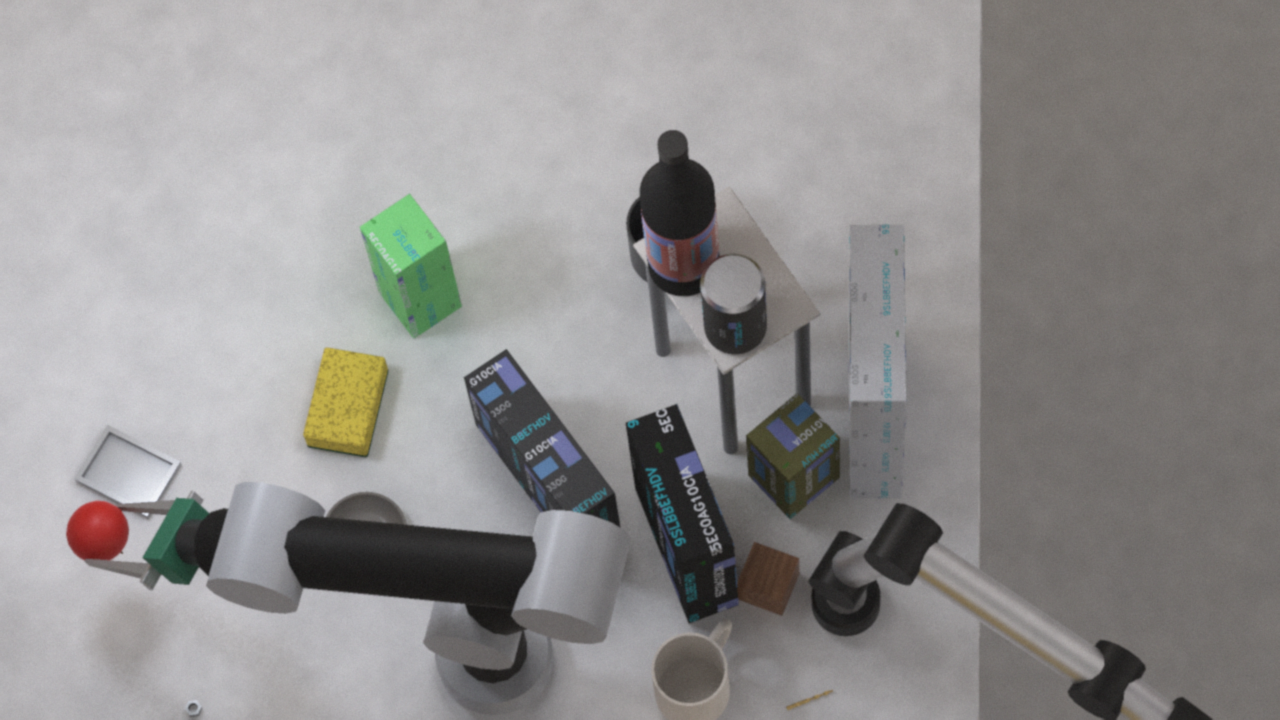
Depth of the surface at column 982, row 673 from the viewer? around 4.92m
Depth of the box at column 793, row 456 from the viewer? around 4.06m
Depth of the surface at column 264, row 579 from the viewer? around 3.78m
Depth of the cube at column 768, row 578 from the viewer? around 4.09m
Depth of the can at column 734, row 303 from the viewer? around 3.83m
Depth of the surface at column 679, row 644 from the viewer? around 4.06m
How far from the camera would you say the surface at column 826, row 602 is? around 4.09m
